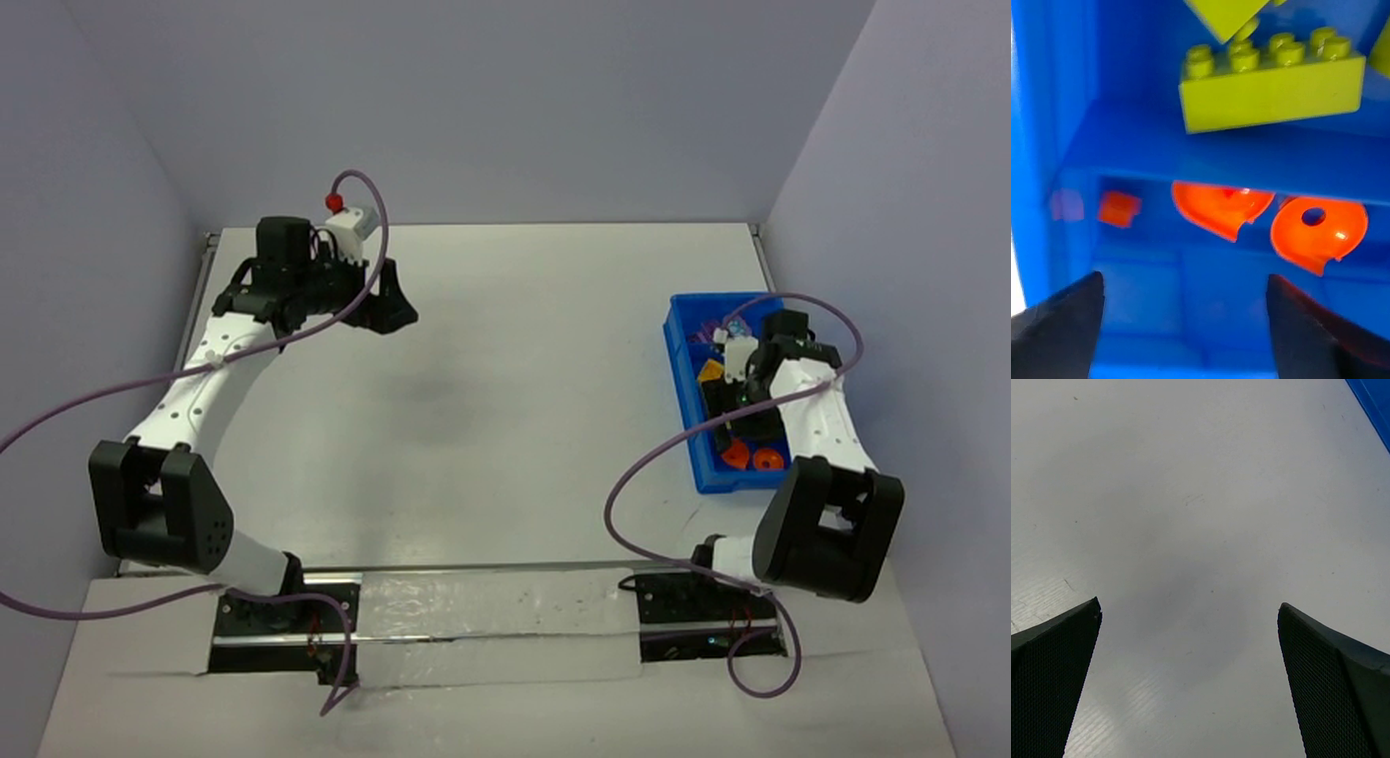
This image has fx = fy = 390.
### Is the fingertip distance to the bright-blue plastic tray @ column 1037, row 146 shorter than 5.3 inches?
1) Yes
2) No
1

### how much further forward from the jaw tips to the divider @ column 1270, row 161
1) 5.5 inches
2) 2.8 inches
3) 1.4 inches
3

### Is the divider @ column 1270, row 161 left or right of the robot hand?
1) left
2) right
2

